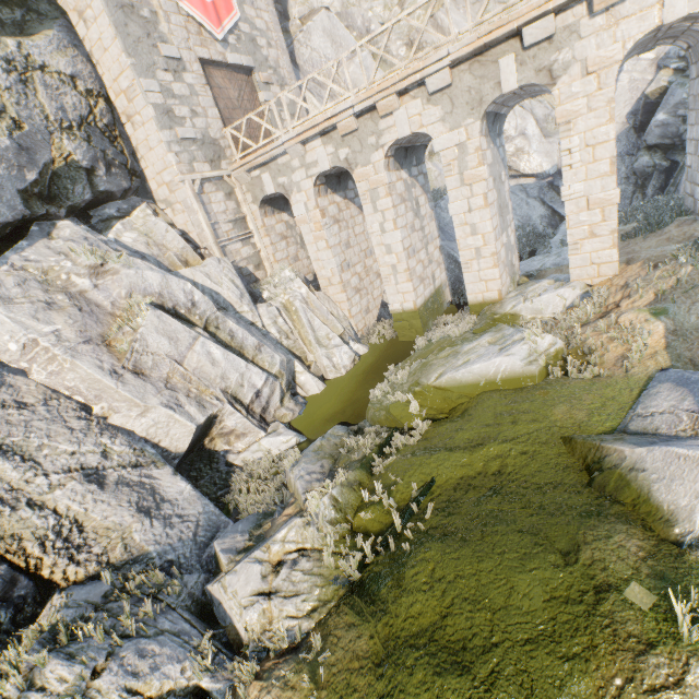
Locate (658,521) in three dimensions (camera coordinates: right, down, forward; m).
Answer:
(3.59, 2.00, 4.07)

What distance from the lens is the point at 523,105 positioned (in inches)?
839

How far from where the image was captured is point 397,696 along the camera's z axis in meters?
3.73

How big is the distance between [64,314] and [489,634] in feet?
34.8

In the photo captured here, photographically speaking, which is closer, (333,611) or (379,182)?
(333,611)

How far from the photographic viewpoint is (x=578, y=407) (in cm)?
625

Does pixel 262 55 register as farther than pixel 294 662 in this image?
Yes

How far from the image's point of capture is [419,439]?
747cm

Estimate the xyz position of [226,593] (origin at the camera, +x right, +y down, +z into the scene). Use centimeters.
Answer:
(-206, 410, 586)

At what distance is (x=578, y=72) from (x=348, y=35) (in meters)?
19.1

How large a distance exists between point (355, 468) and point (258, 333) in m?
6.30

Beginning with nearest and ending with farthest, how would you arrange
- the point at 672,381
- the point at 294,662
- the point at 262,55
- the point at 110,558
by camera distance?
1. the point at 294,662
2. the point at 672,381
3. the point at 110,558
4. the point at 262,55

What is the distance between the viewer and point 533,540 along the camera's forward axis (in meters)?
4.34

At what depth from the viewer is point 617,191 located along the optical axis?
8.77 metres

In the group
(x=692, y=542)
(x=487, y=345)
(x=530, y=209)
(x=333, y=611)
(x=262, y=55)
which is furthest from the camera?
(x=530, y=209)

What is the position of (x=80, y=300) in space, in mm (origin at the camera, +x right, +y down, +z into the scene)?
(-7005, -1265, 9094)

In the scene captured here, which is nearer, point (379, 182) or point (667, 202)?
point (379, 182)

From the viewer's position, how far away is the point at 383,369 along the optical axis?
12.6m

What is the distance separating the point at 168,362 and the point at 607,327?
10.7 metres

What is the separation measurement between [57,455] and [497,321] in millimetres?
11484

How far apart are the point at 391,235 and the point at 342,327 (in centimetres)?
398

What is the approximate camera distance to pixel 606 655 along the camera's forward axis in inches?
126

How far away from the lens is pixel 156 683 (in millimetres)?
4707
